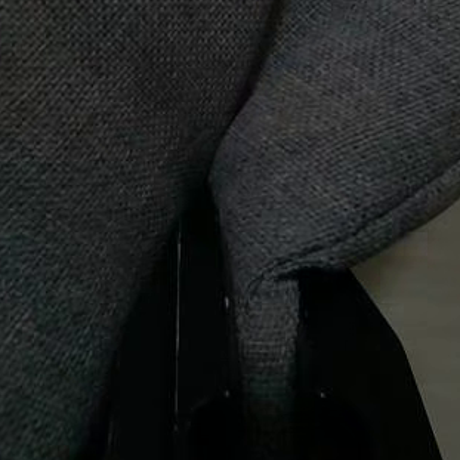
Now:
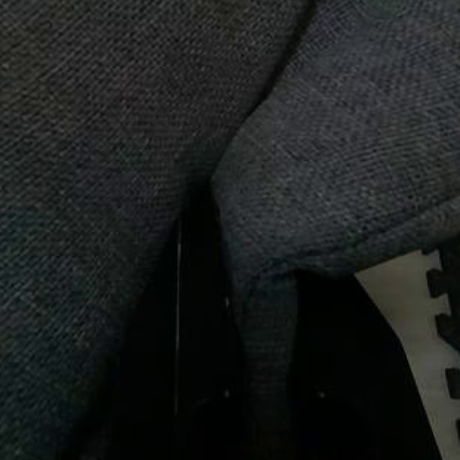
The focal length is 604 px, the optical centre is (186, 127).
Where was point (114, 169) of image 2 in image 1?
moved
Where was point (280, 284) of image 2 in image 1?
moved
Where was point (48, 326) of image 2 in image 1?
moved
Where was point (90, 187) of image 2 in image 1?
moved
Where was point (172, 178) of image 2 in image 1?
moved
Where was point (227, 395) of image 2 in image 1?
on the gripper
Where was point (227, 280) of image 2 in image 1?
on the gripper
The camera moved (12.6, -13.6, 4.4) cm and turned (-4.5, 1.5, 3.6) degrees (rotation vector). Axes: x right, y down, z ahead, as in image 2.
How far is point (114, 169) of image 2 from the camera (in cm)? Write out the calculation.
In image 1: it moved, so can't triangulate
Depth by eye ≈ 7.5 cm
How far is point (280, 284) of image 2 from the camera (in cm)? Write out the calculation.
In image 1: it moved, so can't triangulate
Depth by eye ≈ 6.8 cm
